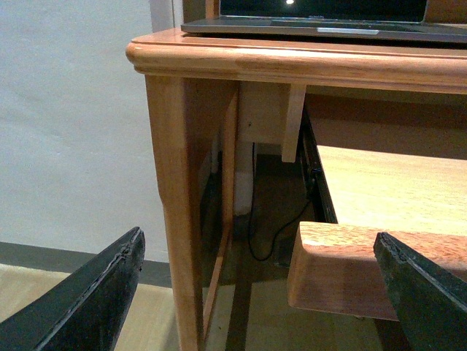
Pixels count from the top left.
Q1. Which way must you shift to be aligned with the desk leg at (x=179, y=220): left or right?
A1. left

Q2. what's the forward distance to the desk leg at (x=179, y=220) from the fingertips along the approach axis
(Unit: centimetres) Just the number.
A2. 21.1

